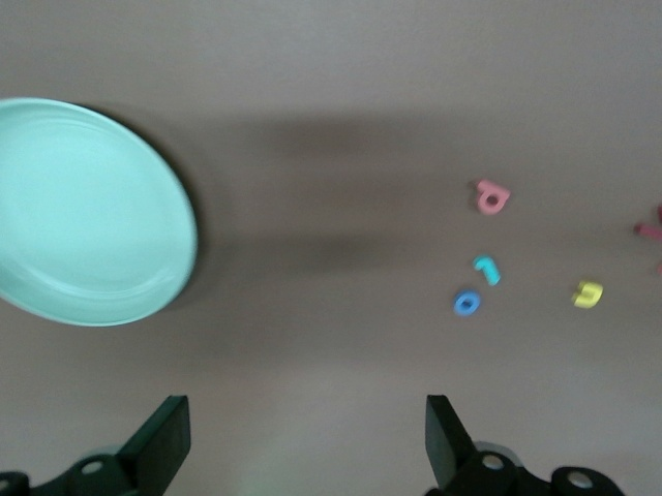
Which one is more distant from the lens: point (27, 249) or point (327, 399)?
Point (327, 399)
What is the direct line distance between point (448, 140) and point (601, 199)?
16.0 cm
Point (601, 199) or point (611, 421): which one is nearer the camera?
Point (601, 199)
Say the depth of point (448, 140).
33.7 cm
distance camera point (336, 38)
30.1 cm
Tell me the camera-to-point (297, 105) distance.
32.0 cm
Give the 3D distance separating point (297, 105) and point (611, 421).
52.9 cm
